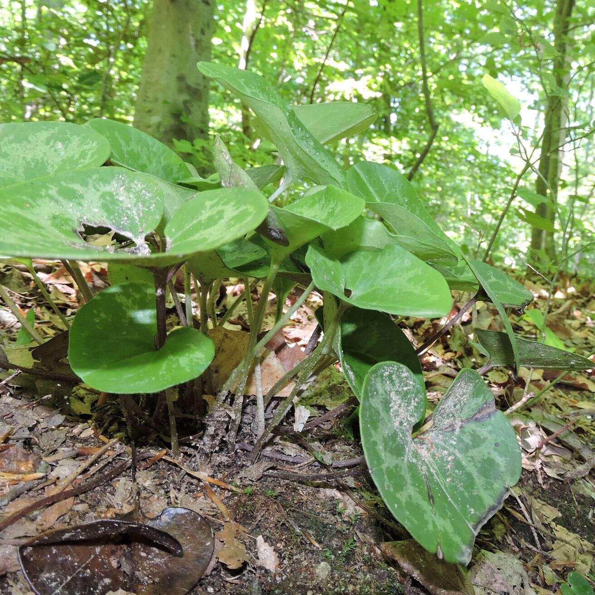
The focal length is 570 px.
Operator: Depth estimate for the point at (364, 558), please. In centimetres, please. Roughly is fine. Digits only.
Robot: 26
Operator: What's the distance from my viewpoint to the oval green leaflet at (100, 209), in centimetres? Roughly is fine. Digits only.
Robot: 20
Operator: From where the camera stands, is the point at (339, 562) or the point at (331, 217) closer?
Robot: point at (331, 217)
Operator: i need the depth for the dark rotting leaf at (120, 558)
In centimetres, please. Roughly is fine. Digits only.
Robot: 22
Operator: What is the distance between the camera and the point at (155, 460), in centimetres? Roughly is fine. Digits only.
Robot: 27
